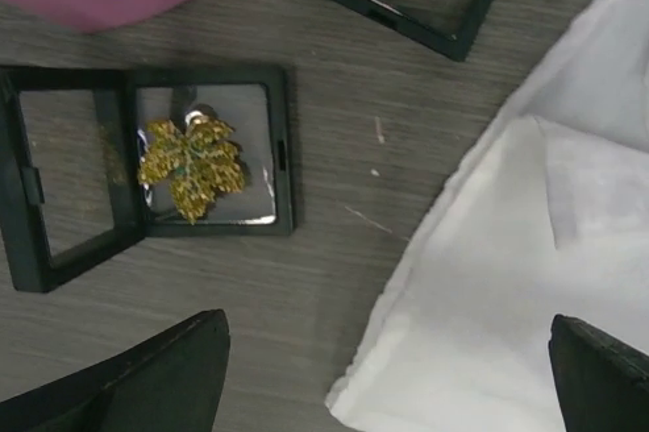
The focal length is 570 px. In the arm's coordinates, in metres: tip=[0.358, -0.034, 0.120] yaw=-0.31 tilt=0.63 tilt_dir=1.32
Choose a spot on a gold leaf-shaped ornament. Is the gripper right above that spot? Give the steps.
Gold leaf-shaped ornament: pixel (191, 167)
Going straight down, the gripper lands at: (398, 242)
Gap right in the image: about -0.084 m
Gap up in the image: about 0.033 m
Image right, in the arm's axes = (cos(yaw), sin(yaw)) = (cos(-0.31), sin(-0.31)) = (0.952, -0.305)
Image up, in the arm's axes = (-sin(yaw), cos(yaw)) = (0.305, 0.952)
Move = gap right * image right + gap up * image up = -0.084 * (0.952, -0.305) + 0.033 * (0.305, 0.952) = (-0.070, 0.057) m
Target = tip + move = (0.358, -0.034) + (-0.070, 0.057) = (0.288, 0.023) m
Length of the move = sqrt((-0.070)^2 + 0.057^2) = 0.090 m
Lined up (within 0.02 m)? 0.090 >= 0.02, so no
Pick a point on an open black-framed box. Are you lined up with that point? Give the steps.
Open black-framed box: pixel (123, 77)
Going straight down, the gripper lands at: (398, 242)
Gap right in the image: about -0.109 m
Gap up in the image: about 0.069 m
Image right, in the arm's axes = (cos(yaw), sin(yaw)) = (cos(-0.31), sin(-0.31)) = (0.952, -0.305)
Image up, in the arm's axes = (-sin(yaw), cos(yaw)) = (0.305, 0.952)
Move = gap right * image right + gap up * image up = -0.109 * (0.952, -0.305) + 0.069 * (0.305, 0.952) = (-0.083, 0.099) m
Target = tip + move = (0.358, -0.034) + (-0.083, 0.099) = (0.275, 0.065) m
Length of the move = sqrt((-0.083)^2 + 0.099^2) = 0.129 m
Lined up (within 0.02 m)? 0.129 >= 0.02, so no
